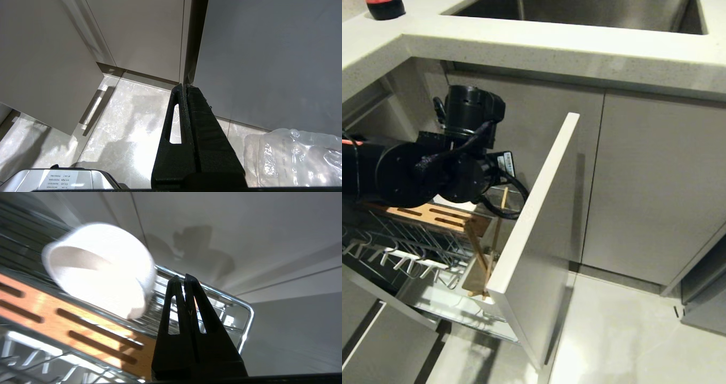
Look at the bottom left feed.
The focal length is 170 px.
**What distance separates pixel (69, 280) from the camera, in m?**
I'd say 0.220 meters.

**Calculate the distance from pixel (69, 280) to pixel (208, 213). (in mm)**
It's about 210 millimeters.

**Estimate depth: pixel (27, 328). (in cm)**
It's roughly 20.8 centimeters from the lens.

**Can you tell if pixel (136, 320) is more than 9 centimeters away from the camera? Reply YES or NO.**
YES

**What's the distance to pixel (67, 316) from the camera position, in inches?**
The camera is 8.0 inches from pixel (67, 316).

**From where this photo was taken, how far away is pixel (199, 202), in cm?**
That's 23.7 centimeters.

